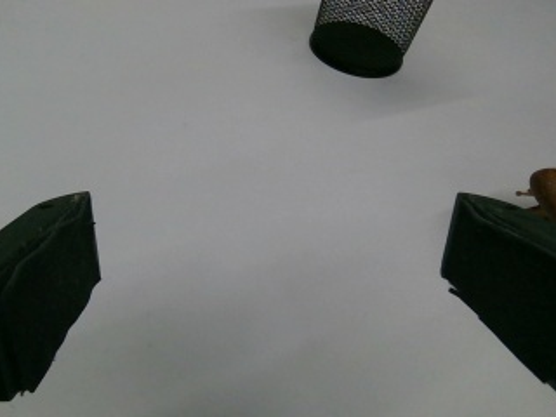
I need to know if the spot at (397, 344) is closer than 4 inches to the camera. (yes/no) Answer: No.
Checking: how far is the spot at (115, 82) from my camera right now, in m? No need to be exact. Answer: 0.25 metres.
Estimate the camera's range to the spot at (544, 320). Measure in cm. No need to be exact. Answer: 7 centimetres.
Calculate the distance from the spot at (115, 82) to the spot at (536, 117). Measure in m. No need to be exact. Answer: 0.33 metres.
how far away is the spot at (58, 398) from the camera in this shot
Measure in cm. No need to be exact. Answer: 13 centimetres.
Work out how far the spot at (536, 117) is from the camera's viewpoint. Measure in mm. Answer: 328 millimetres.
